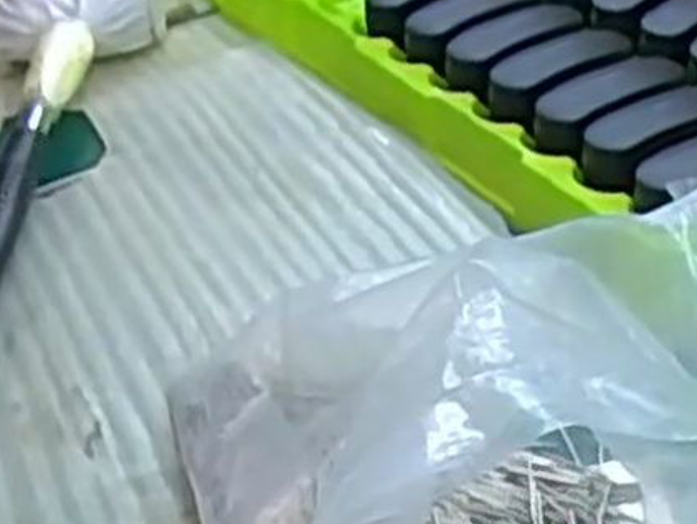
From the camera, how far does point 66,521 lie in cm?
38.0

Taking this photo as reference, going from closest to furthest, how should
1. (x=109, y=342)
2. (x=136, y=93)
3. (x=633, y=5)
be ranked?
(x=109, y=342)
(x=633, y=5)
(x=136, y=93)

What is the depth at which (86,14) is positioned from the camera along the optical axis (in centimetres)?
59.7

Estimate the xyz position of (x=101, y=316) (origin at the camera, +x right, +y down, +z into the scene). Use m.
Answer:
(-0.086, 0.019, 0.450)

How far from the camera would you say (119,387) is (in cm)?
41.9

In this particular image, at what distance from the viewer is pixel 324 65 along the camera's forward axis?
1.807ft

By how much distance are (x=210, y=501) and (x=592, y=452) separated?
11.1 cm

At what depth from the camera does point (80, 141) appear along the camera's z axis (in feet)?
1.814

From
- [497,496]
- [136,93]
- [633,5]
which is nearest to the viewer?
[497,496]

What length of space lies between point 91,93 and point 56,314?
158mm

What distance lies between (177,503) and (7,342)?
108mm

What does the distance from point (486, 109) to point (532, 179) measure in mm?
45

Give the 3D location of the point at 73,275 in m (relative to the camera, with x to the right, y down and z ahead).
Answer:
(-0.101, 0.005, 0.474)

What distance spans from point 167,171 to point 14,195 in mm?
62

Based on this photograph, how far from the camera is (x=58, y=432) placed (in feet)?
1.338

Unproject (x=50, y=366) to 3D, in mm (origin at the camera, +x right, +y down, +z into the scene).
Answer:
(-99, 35, 433)

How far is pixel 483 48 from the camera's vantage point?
0.483 metres

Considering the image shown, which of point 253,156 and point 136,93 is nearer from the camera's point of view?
point 253,156

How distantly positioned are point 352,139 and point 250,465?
184 millimetres

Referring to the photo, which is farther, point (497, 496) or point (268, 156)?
point (268, 156)

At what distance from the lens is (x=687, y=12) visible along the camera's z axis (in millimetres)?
490

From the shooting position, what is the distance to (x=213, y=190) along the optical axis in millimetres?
495

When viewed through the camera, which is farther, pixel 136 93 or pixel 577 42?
pixel 136 93
